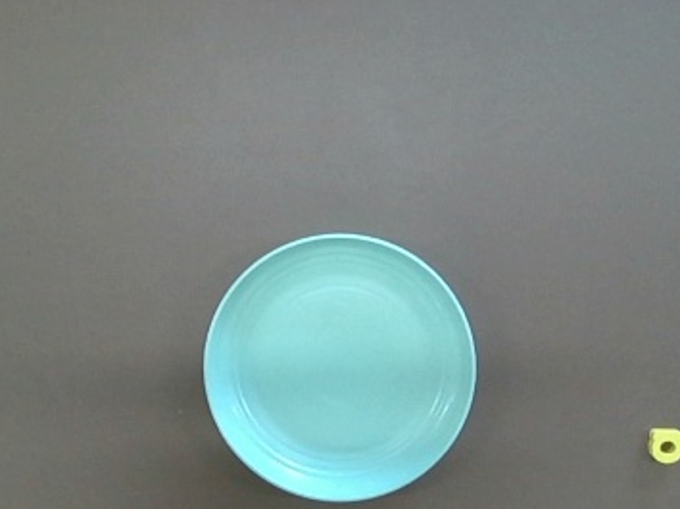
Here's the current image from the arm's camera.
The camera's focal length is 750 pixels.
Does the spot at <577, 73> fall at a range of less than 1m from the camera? Yes
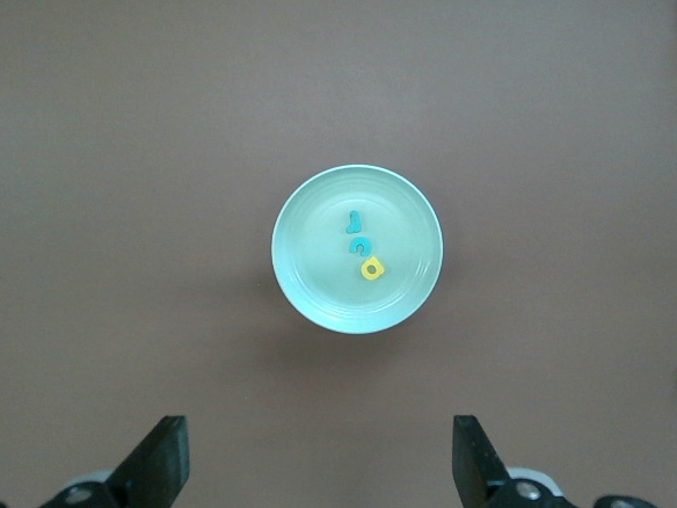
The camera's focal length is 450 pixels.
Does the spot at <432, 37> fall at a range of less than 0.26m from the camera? No
